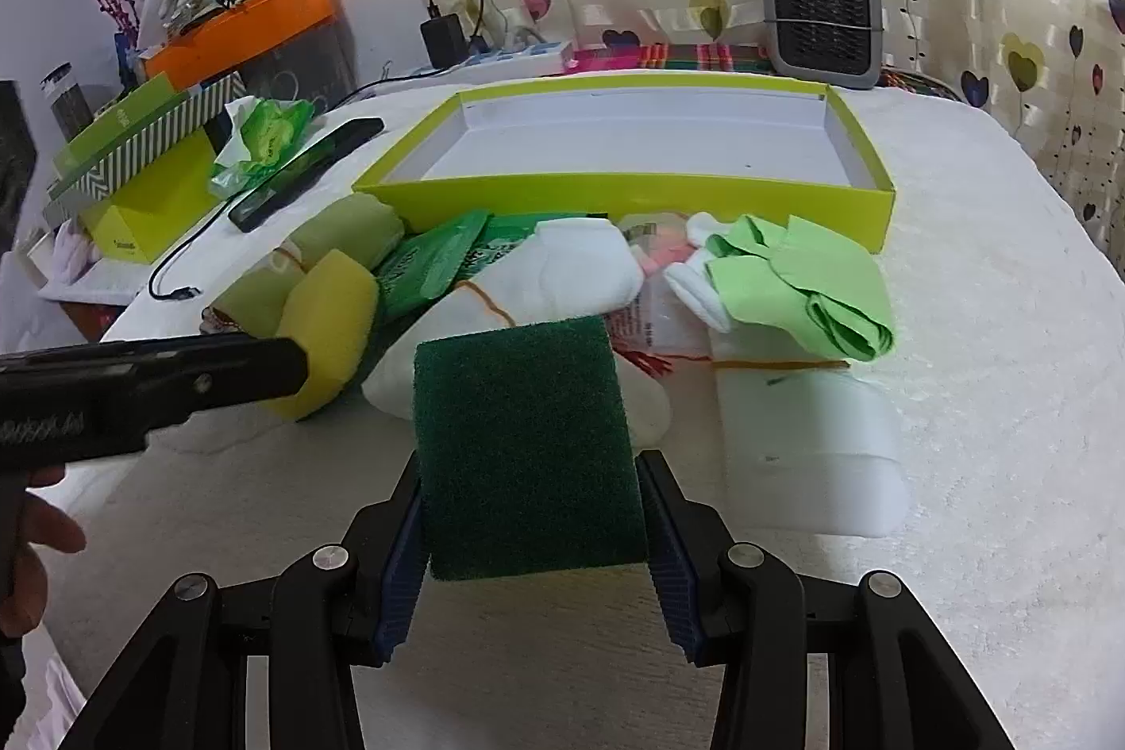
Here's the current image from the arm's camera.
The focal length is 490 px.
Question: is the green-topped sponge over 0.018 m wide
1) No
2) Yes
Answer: 2)

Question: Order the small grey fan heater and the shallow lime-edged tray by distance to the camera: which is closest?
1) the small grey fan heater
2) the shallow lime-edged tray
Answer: 2)

